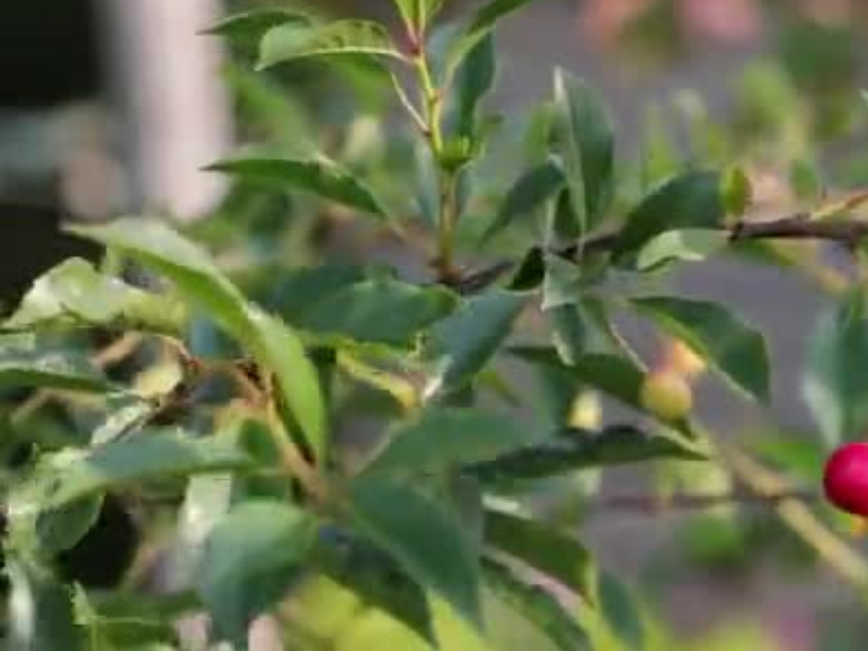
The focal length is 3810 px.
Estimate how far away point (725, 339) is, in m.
0.674
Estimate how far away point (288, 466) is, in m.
0.598
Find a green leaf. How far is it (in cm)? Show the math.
Pixel: (224, 313)
Opposite edges: (125, 218), (326, 410)
Size in the image = √((326 - 125)² + (410 - 218)²) = 278 px
Real size ≈ 4.3 cm
Depth = focal length · real size / size in the image = 3810 · 4.3 / 278 = 58.9 cm
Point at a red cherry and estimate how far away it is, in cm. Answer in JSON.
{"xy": [862, 479], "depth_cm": 68.5}
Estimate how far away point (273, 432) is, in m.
0.602
